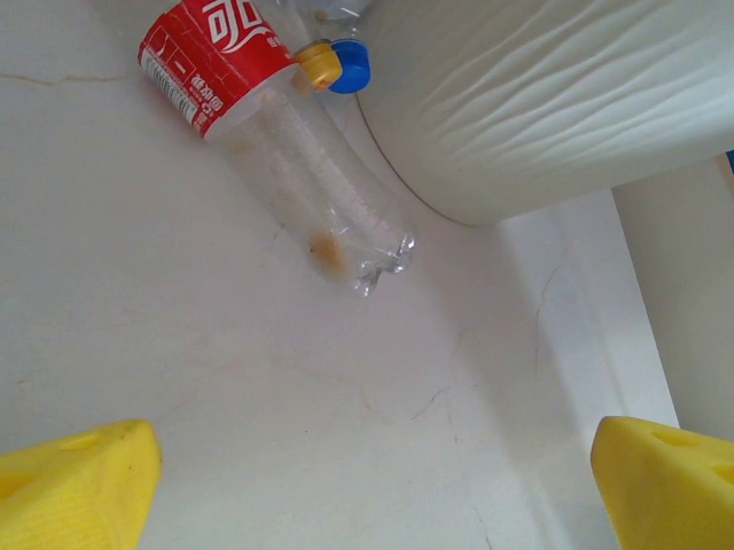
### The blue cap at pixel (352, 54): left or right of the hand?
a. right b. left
b

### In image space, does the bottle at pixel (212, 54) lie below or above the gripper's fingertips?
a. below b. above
b

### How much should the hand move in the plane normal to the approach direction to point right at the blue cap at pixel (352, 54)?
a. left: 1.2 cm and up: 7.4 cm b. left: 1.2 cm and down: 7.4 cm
a

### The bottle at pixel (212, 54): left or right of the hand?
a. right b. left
b

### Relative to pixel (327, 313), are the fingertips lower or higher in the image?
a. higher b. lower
b

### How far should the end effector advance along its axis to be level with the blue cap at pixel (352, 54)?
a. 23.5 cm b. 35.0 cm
a

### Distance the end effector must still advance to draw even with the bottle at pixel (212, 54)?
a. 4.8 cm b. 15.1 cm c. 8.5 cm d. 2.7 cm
b

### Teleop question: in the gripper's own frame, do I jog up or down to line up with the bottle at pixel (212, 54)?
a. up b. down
a

